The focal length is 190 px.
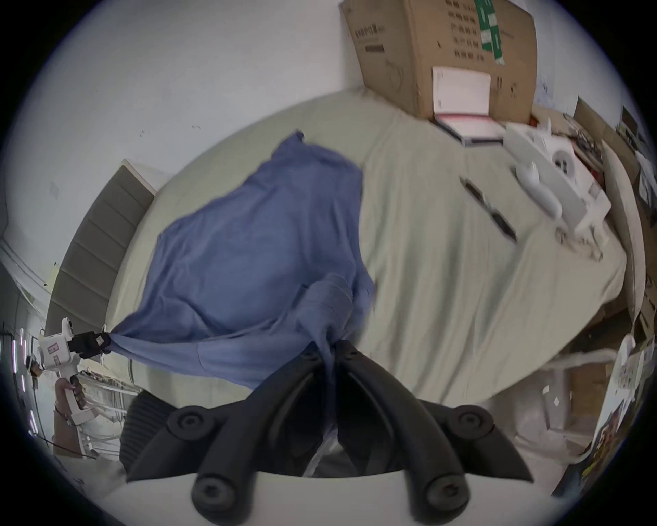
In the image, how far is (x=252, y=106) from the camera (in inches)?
29.42

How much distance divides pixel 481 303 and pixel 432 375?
0.105m

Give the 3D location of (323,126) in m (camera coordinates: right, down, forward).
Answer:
(-0.016, -0.421, 0.505)

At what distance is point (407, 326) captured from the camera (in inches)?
8.10

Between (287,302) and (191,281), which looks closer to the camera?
(287,302)

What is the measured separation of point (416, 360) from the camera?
186mm

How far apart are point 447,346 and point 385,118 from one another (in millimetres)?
581

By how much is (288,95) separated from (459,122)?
0.825 m

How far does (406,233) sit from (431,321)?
4.93 inches

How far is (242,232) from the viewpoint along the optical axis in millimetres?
354

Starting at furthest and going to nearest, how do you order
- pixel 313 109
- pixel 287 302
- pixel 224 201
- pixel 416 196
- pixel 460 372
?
pixel 313 109
pixel 224 201
pixel 416 196
pixel 287 302
pixel 460 372

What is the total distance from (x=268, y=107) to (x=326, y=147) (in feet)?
2.308

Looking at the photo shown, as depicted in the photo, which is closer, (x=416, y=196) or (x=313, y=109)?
(x=416, y=196)

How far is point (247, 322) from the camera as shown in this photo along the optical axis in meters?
0.262

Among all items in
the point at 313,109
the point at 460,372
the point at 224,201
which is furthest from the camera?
the point at 313,109

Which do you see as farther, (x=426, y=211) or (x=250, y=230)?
(x=250, y=230)

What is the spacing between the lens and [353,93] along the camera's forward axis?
0.663 m

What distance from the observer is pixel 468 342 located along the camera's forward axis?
0.173m

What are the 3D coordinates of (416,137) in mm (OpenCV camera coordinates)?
(207, -294, 364)

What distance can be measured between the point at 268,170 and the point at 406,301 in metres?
0.405

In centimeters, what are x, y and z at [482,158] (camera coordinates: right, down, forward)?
(32.9, -22.4, 28.7)

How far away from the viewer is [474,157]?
0.964ft

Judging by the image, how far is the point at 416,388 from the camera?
0.171 metres
